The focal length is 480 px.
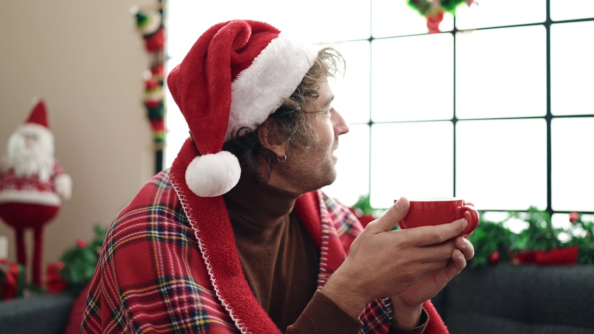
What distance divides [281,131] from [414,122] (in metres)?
1.26

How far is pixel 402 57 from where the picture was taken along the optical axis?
2250 mm

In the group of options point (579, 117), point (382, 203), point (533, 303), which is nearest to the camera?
point (533, 303)

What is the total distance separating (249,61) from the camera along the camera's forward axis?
1015 millimetres

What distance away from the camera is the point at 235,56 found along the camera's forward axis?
3.28 feet

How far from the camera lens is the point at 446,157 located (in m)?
2.17

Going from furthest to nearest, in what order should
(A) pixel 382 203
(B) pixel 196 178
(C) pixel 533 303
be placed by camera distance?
(A) pixel 382 203
(C) pixel 533 303
(B) pixel 196 178

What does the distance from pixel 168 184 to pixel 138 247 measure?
0.19 m

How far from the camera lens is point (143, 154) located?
8.28ft

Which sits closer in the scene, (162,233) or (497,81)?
(162,233)

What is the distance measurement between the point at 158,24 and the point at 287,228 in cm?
170

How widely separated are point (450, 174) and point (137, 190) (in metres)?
1.60

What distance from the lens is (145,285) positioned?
0.92m

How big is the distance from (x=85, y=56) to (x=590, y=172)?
8.37ft

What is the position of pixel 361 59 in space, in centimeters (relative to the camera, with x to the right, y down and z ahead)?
(31, -52, 231)

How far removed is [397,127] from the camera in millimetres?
2270

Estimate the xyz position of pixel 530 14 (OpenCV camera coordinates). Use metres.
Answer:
(0.99, -0.65, 2.03)

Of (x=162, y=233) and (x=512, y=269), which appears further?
(x=512, y=269)

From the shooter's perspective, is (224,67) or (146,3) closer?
(224,67)

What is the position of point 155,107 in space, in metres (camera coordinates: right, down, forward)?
(-0.73, -0.30, 2.45)

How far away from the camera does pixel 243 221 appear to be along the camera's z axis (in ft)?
3.66

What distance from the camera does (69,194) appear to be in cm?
244

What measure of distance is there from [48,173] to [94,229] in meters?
0.46
